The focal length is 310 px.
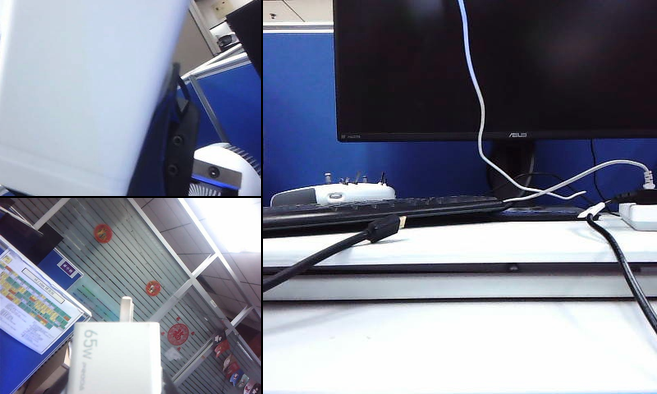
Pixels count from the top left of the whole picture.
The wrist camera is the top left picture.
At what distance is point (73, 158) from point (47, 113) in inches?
0.50

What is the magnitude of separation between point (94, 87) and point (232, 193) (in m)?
0.129

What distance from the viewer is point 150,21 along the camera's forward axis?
7.0 cm

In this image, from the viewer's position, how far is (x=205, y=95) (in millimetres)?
865

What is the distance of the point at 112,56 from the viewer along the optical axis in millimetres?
71

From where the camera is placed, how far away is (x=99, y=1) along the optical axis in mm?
68

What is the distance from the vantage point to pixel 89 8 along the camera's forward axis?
6.9 centimetres

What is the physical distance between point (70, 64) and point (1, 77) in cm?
1.8

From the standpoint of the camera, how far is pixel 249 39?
0.436 metres

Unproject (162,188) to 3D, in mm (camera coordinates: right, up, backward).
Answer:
(15, -41, -143)

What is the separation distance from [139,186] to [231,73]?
65.0cm

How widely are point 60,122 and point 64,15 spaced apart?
2.6 centimetres

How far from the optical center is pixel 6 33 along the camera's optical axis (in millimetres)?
72

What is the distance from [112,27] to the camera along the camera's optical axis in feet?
0.227

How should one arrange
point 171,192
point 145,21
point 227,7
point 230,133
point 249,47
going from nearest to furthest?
1. point 145,21
2. point 171,192
3. point 249,47
4. point 230,133
5. point 227,7

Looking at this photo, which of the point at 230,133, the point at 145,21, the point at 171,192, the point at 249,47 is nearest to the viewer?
the point at 145,21

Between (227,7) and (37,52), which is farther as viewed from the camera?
(227,7)

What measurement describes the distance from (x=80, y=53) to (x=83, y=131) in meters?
0.019

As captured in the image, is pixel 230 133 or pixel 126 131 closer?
pixel 126 131

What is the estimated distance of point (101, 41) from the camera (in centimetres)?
7.0

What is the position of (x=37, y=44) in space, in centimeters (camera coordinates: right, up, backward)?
(-2.2, 1.3, -7.1)

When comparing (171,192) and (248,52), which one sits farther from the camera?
(248,52)

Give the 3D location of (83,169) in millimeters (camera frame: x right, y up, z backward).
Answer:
(-12, -18, -75)
